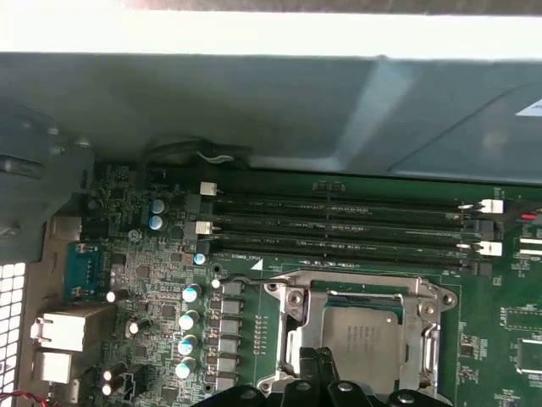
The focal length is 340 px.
As the crow flies, the surface at [400, 224] to the surface at [411, 343] is 62 millimeters.
Given the surface at [131, 172] and the surface at [262, 125], the farther one from the lens is the surface at [131, 172].
Between the surface at [327, 234] and the surface at [262, 125], the distance is 80 millimeters.
Relative to the camera, the surface at [327, 234] sits at a depth of 183 millimeters.
